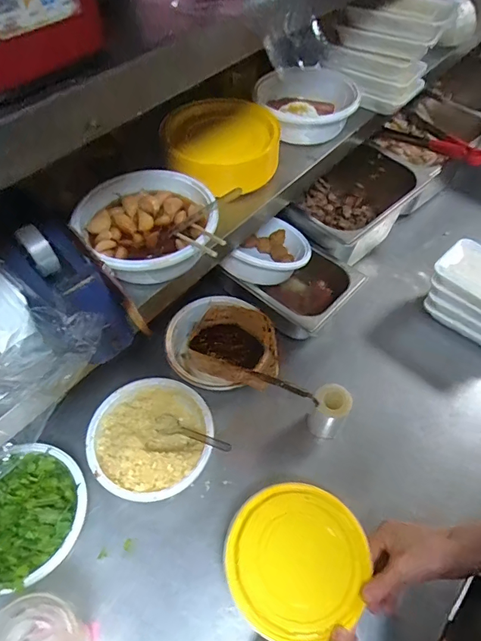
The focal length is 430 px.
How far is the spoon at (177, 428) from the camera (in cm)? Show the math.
Edge pixels: (156, 425), (231, 446)
Real size across the view ≈ 11.1 cm
Size in the image = √((231 − 156)² + (446 − 425)²) = 78 px
Depth = focal length × real size / size in the image = 430 × 11.1 / 78 = 61.2 cm
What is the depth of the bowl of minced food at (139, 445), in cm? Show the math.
Edge pixels: (85, 435), (213, 435)
Real size across the view ≈ 18.3 cm
Size in the image = 213 − 85 = 128 px
Depth = focal length × real size / size in the image = 430 × 18.3 / 128 = 61.5 cm
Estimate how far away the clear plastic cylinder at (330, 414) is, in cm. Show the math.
Edge pixels: (338, 384), (322, 439)
Real size across the view ≈ 8.5 cm
Size in the image = √((338 − 322)² + (439 − 384)²) = 57 px
Depth = focal length × real size / size in the image = 430 × 8.5 / 57 = 64.1 cm
